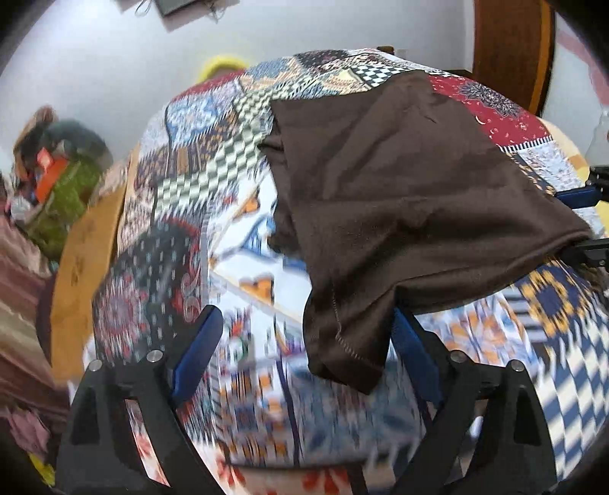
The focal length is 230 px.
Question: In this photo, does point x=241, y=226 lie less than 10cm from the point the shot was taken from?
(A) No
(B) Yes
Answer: A

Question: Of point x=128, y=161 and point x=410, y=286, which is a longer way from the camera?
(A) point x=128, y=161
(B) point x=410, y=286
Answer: A

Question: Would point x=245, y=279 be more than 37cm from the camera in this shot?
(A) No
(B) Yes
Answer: A

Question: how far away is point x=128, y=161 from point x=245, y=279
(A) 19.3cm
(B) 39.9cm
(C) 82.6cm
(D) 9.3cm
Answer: C

